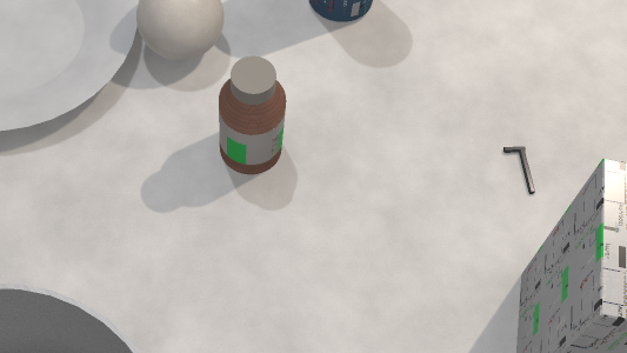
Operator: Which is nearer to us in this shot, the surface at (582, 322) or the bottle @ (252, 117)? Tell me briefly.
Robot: The closer one is the surface at (582, 322).
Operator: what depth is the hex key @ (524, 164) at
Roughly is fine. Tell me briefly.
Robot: It's about 69 cm away.
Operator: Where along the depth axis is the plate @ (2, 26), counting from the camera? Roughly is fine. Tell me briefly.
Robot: Looks like 71 cm.
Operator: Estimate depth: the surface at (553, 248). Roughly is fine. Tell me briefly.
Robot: About 58 cm from the camera.
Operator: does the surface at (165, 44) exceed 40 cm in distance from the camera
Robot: Yep.
